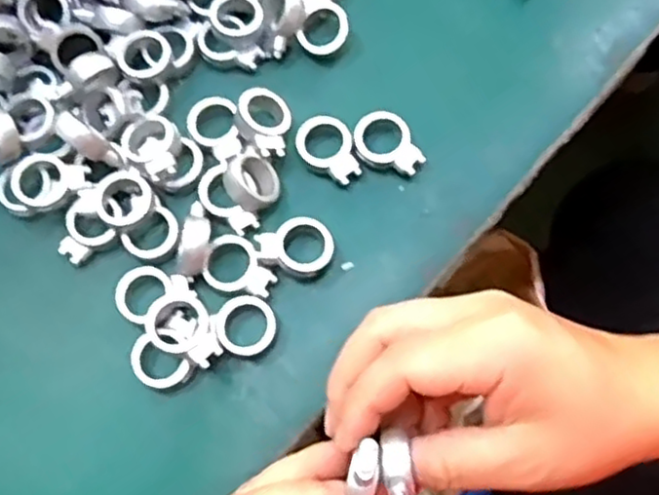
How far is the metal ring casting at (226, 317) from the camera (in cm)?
30.6
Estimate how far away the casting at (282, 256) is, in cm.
31.2
